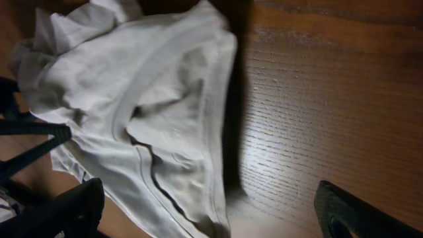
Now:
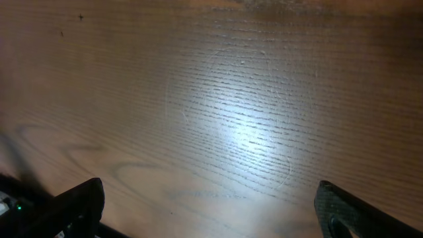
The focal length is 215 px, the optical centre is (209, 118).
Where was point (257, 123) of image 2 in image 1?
[267, 146]
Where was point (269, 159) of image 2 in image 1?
[278, 181]
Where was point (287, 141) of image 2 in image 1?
[295, 165]
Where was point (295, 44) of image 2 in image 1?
[306, 75]
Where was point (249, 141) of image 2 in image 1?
[258, 162]
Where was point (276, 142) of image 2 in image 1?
[285, 165]
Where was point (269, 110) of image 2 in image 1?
[280, 134]
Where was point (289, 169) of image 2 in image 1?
[297, 192]
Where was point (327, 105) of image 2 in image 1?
[336, 133]
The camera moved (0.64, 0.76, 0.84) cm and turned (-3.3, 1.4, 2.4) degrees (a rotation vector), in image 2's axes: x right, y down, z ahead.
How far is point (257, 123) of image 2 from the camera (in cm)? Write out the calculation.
Same point in image 1: (267, 146)
Lens distortion: small
Without the rotation = (267, 146) rotated by (3.3, -1.4, -2.4) degrees = (262, 131)
Disparity in y = 131 - 123 = 8 px, too small to triangulate
Estimated depth ~ 18.5 cm
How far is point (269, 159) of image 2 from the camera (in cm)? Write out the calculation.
Same point in image 1: (278, 181)
Lens distortion: small
Without the rotation = (278, 181) rotated by (3.3, -1.4, -2.4) degrees = (274, 165)
Disparity in y = 165 - 159 = 6 px, too small to triangulate
Estimated depth ~ 19.7 cm
